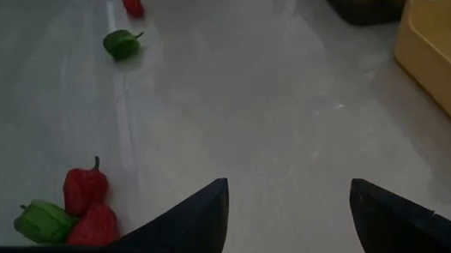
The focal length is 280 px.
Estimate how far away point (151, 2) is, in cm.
37.5
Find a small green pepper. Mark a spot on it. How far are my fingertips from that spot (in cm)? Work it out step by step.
Where the fingertips would meet: at (293, 190), depth ≈ 10.9 cm
Small green pepper: at (122, 45), depth ≈ 29.9 cm
Forward = object depth − fingertip depth = 29.9 − 10.9 = 19.0 cm
Right of the fingertips ≈ -16.6 cm
Down from the fingertips ≈ -12.2 cm
Distance = √(forward² + right² + down²) = √(19.0² + (-16.6)² + (-12.2)²) = 28.0 cm
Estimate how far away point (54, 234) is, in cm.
18.1
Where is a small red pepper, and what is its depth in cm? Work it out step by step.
Pixel: (86, 183)
Edges: (74, 169), (92, 204)
Size in the image = √((92 − 74)² + (204 − 169)²) = 39 px
Physical size ≈ 2.9 cm
Distance from the camera = focal length × physical size ÷ size in the image = 280 × 2.9 ÷ 39 = 20.8 cm
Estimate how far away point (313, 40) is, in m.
0.349
